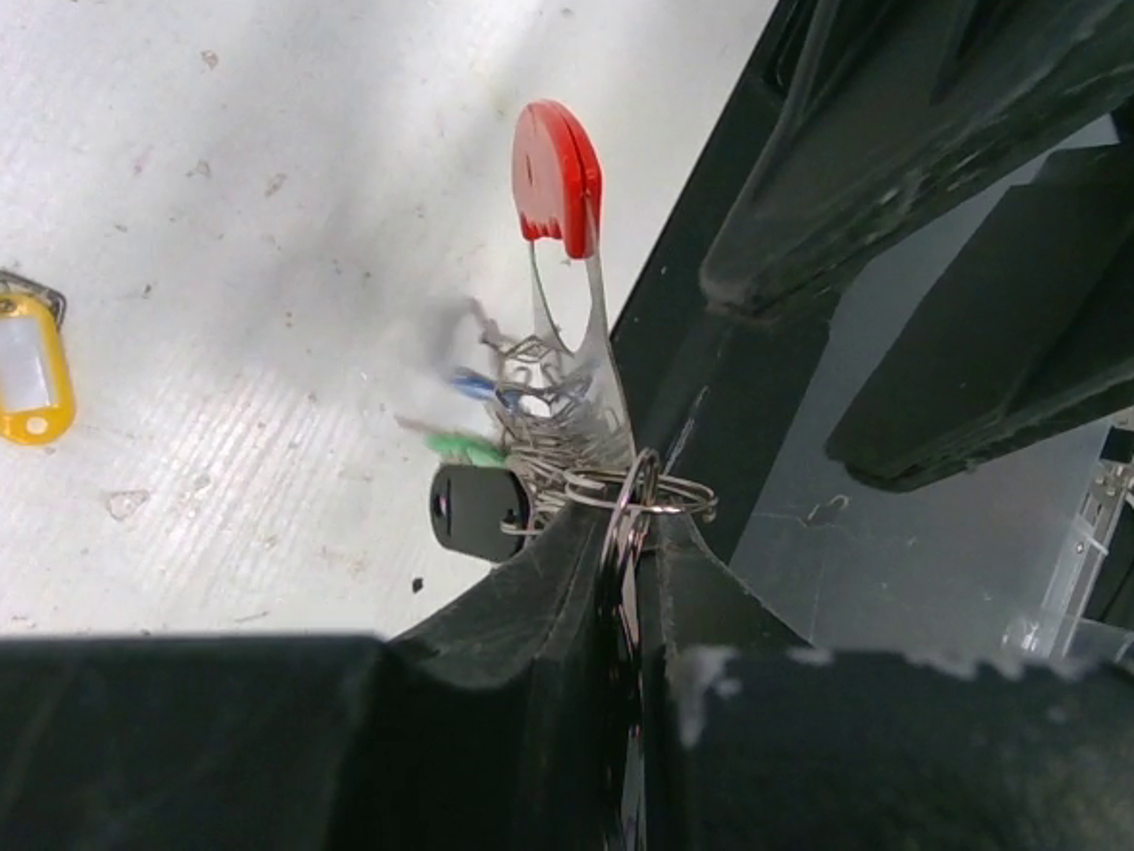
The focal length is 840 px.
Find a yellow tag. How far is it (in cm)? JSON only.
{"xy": [16, 348], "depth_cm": 25.7}
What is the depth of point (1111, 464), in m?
0.734
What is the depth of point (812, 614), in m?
0.518
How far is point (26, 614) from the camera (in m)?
0.272
